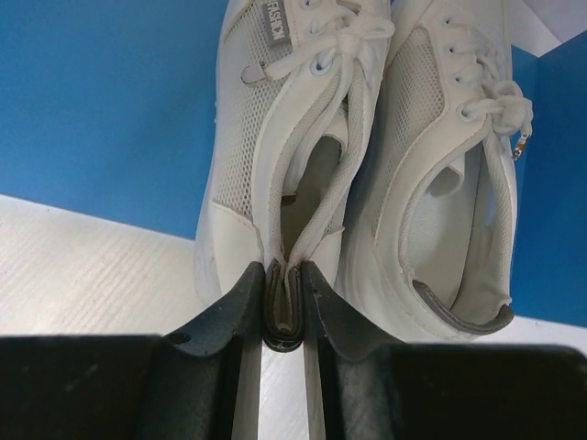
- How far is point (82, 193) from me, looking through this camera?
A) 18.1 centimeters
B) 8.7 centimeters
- A
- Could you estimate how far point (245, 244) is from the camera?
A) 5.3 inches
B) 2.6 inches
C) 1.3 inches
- A
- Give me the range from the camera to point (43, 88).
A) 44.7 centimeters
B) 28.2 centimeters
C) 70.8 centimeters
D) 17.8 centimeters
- D
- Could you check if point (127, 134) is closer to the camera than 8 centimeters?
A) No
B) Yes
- A
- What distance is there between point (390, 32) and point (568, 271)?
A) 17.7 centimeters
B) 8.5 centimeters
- A
